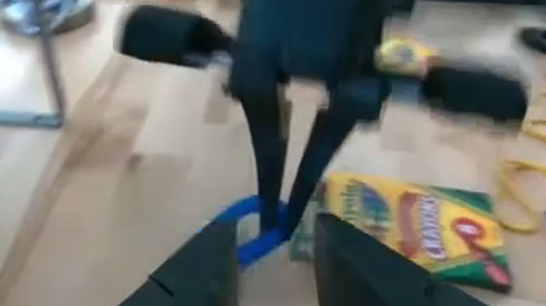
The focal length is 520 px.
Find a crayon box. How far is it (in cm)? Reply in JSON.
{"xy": [416, 225], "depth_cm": 29.2}
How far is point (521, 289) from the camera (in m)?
0.270
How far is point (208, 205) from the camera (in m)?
0.323
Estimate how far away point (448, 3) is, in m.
0.600
